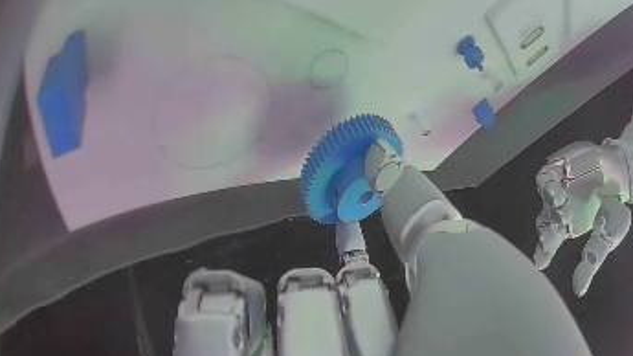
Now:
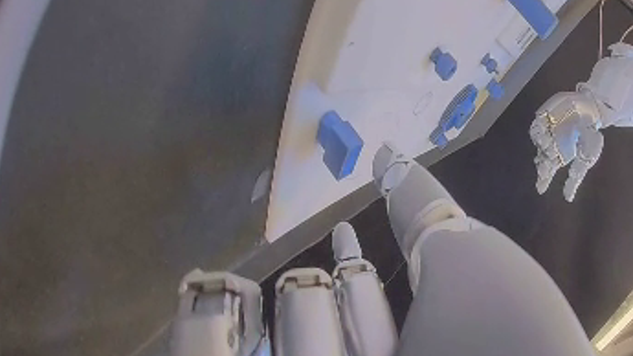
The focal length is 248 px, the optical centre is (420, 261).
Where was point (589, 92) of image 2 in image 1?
[622, 151]
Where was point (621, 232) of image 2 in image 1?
[608, 329]
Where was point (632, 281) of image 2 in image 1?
out of view
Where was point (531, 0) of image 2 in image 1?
moved
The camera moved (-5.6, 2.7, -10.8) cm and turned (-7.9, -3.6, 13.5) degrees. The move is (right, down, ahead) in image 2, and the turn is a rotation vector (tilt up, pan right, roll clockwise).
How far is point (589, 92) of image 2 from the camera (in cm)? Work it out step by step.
Match in image 1: (622, 151)
Lens distortion: too large to triangulate
Estimated depth: about 28.6 cm
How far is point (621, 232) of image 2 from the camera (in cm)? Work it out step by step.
Match in image 1: (608, 329)
Lens distortion: too large to triangulate
Estimated depth: about 103.6 cm
